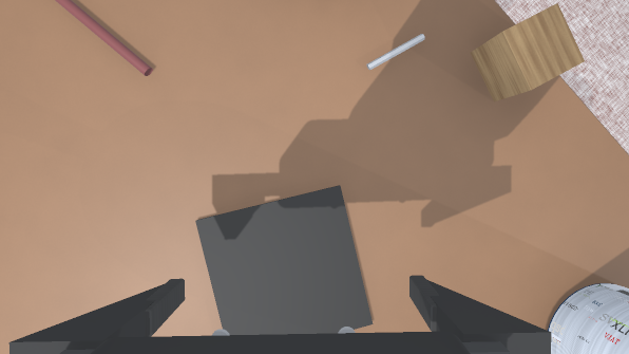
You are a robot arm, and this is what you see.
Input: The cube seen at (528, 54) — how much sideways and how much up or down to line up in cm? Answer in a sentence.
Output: Lining the jaws up with the cube seen at (528, 54) requires a translation of 11.6 centimetres right and 10.9 centimetres up.
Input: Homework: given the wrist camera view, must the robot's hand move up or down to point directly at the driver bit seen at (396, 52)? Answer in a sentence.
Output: In the gripper's camera frame, the direction toward the driver bit seen at (396, 52) is up.
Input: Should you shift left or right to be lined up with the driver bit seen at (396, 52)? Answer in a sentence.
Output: To center on the driver bit seen at (396, 52), the arm must translate right.
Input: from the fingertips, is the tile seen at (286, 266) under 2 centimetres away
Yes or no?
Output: no
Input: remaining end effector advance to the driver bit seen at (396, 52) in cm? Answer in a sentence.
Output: Depth-wise, along the approach, the driver bit seen at (396, 52) lies in front of the fingers by 5.2 centimetres.
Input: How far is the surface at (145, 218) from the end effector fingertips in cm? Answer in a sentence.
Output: Right now, the surface at (145, 218) is 10.1 centimetres from the gripper tips.
